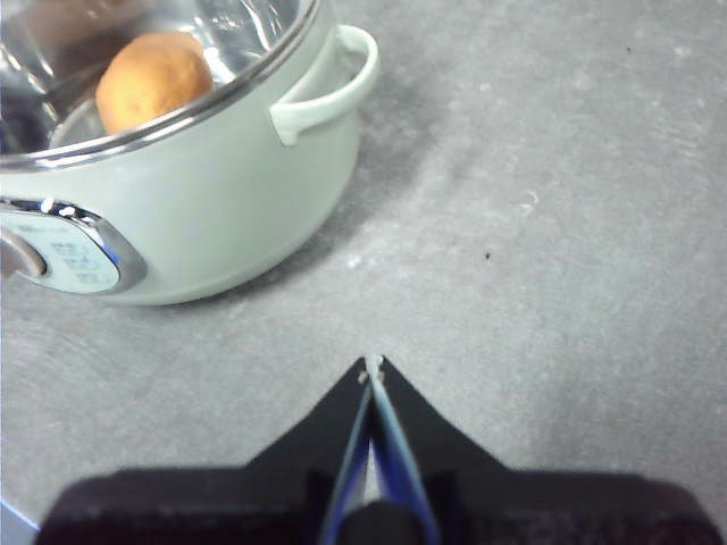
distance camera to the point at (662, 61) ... 407 mm.
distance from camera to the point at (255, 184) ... 266 mm.
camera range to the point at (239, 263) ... 296 mm.
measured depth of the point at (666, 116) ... 374 mm.
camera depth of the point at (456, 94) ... 418 mm.
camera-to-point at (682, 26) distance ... 428 mm.
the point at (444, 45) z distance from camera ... 457 mm.
